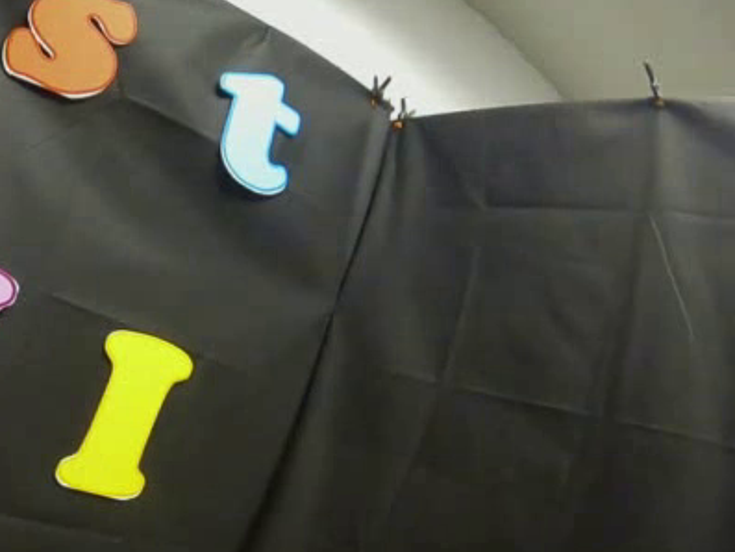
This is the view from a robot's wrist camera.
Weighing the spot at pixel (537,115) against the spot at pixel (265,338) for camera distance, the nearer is the spot at pixel (265,338).
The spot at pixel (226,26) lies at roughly 43 inches from the camera.
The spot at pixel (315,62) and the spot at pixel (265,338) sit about 28 inches from each other.
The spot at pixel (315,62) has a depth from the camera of 50 inches.
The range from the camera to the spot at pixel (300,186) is 46 inches.
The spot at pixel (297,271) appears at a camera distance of 44 inches.
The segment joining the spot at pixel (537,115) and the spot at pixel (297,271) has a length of 26 inches.
